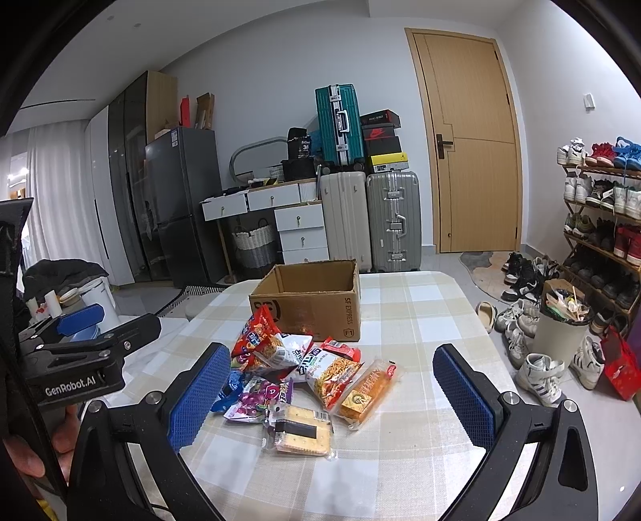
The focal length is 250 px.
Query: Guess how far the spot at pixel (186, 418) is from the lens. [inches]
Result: 2.5
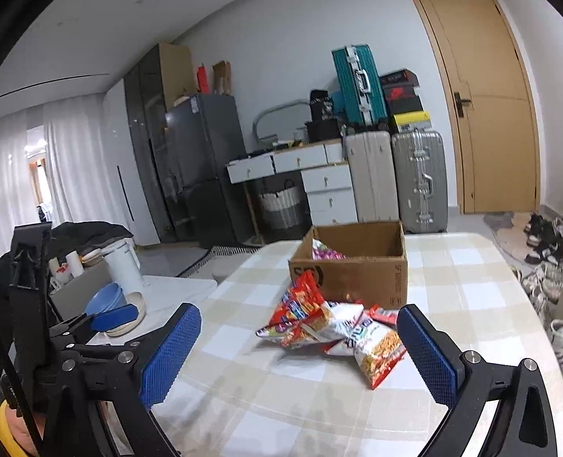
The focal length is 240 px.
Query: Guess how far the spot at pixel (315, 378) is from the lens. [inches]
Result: 11.4
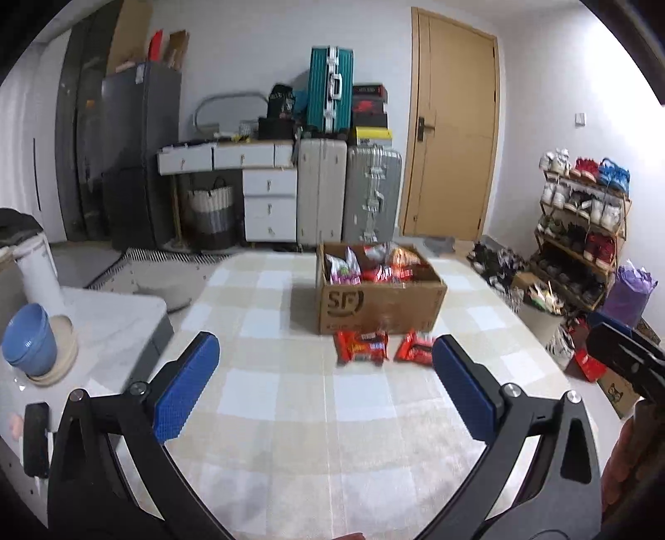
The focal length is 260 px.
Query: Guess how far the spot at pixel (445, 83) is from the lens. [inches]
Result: 76.2
